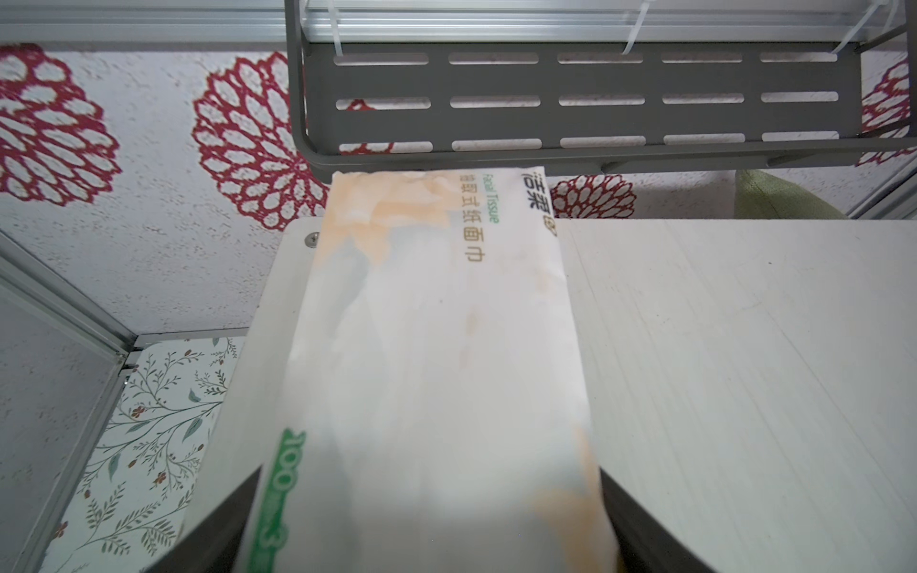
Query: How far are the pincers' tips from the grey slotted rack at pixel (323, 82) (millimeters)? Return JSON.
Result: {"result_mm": 257}
